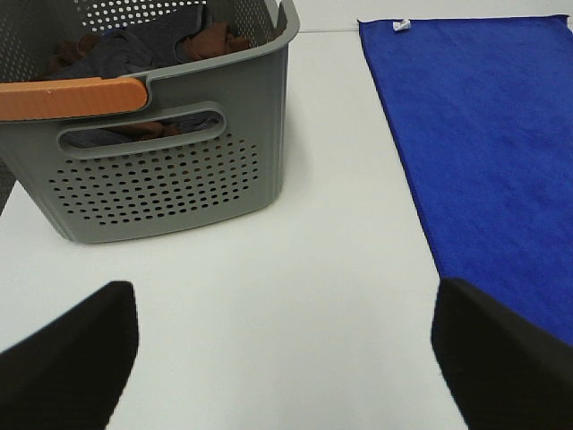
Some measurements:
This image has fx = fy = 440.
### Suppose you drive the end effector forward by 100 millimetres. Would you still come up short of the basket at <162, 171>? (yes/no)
yes

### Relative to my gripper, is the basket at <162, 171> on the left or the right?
left

